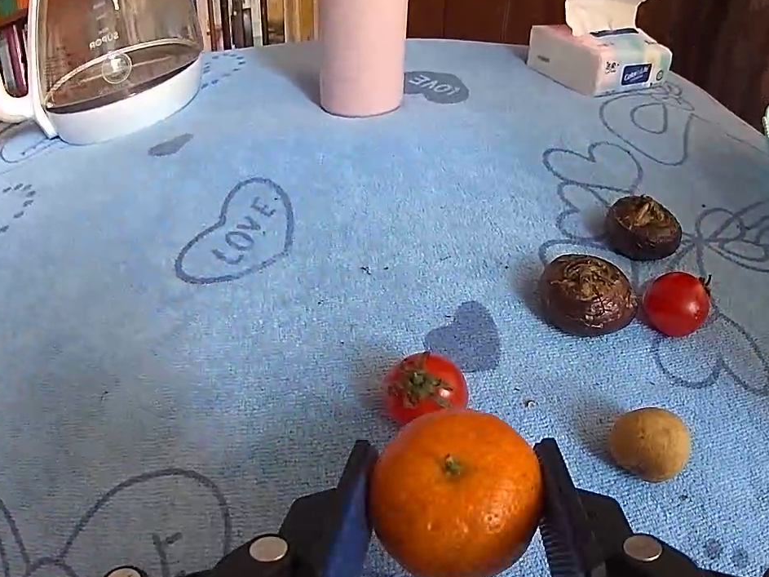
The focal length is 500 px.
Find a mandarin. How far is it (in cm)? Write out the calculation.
Pixel: (457, 480)
Opposite edges: (369, 491), (540, 502)
Size in the image = √((540 − 369)² + (502 − 491)²) = 171 px
Physical size ≈ 3.5 cm
Depth = focal length × physical size / size in the image = 500 × 3.5 / 171 = 10.2 cm
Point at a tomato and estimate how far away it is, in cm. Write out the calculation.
Pixel: (421, 384)
Opposite edges: (385, 395), (463, 375)
Size in the image = √((463 − 385)² + (395 − 375)²) = 81 px
Physical size ≈ 2.5 cm
Depth = focal length × physical size / size in the image = 500 × 2.5 / 81 = 15.4 cm
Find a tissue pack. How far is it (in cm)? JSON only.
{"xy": [598, 53], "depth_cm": 38.7}
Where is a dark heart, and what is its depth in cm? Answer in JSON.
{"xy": [470, 340], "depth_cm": 19.9}
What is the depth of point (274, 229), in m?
0.236
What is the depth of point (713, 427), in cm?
17.8
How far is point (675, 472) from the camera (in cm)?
15.2
